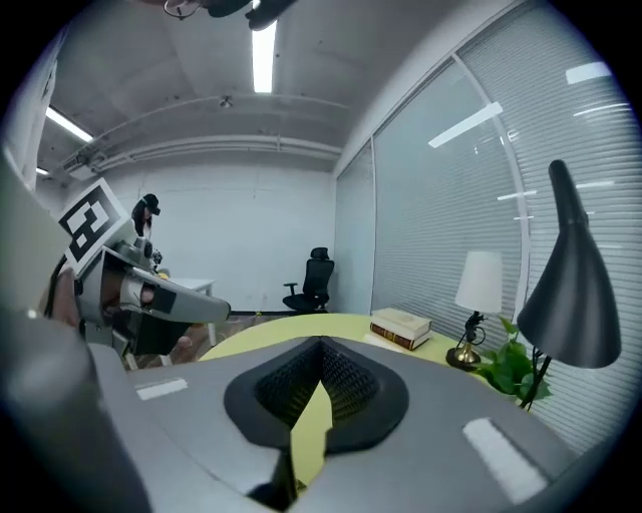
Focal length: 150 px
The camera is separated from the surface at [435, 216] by 29.6 inches.
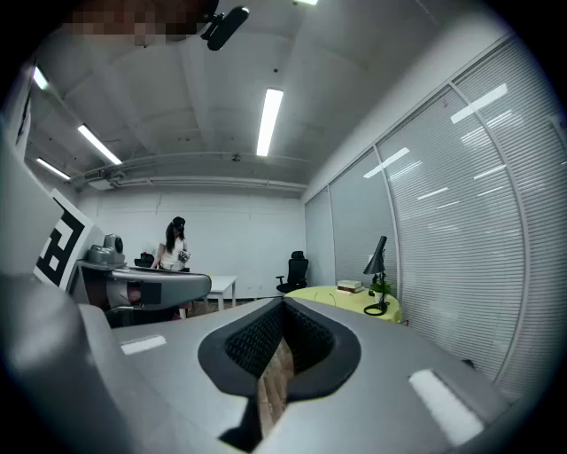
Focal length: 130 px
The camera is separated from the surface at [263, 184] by 118.5 inches.
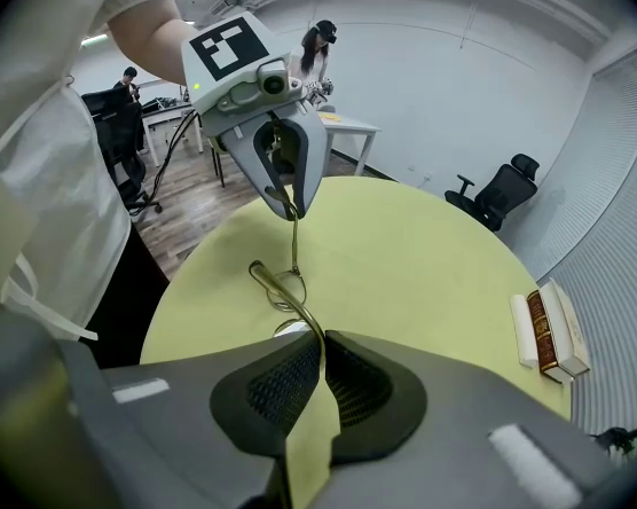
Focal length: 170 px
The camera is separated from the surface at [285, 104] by 4.9 inches.
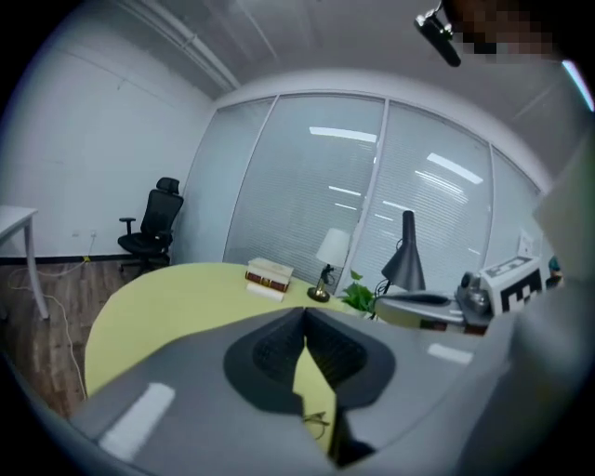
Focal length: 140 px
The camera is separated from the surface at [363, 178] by 36.2 inches.
